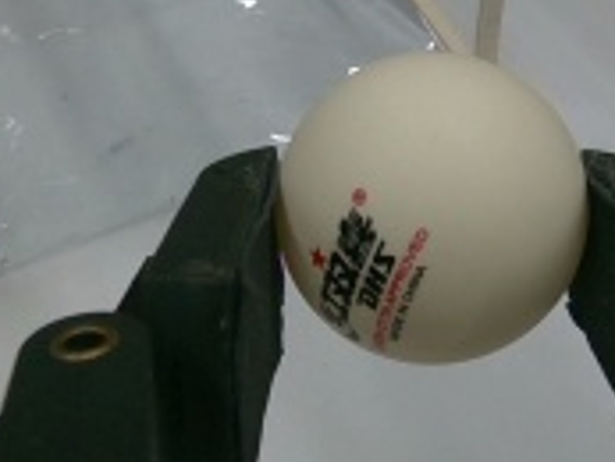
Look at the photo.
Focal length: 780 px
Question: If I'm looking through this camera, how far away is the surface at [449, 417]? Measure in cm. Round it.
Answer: I'd say 27 cm.

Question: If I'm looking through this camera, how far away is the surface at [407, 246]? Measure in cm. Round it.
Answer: I'd say 7 cm.

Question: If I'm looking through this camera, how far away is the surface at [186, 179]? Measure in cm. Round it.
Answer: I'd say 31 cm.

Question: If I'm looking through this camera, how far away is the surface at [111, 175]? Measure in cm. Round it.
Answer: I'd say 31 cm.

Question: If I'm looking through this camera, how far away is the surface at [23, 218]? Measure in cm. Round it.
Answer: I'd say 30 cm.

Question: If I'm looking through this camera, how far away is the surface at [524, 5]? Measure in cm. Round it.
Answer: I'd say 38 cm.

